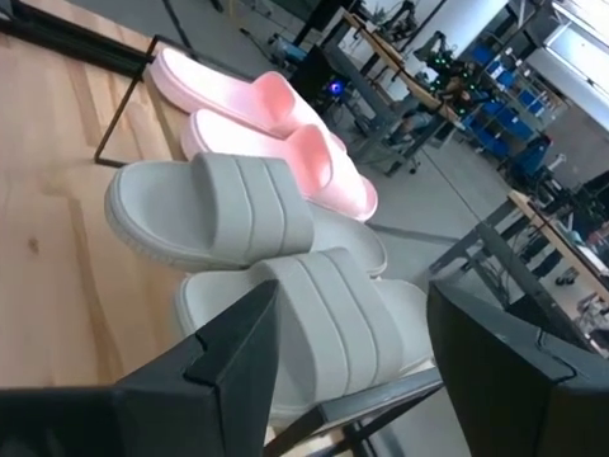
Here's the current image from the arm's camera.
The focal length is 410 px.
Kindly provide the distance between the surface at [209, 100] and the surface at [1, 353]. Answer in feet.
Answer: 0.9
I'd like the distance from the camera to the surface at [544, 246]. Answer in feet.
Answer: 9.3
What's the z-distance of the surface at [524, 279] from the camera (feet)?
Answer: 8.4
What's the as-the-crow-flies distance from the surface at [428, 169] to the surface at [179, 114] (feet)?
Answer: 15.0
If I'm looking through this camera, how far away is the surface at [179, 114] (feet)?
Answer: 1.4
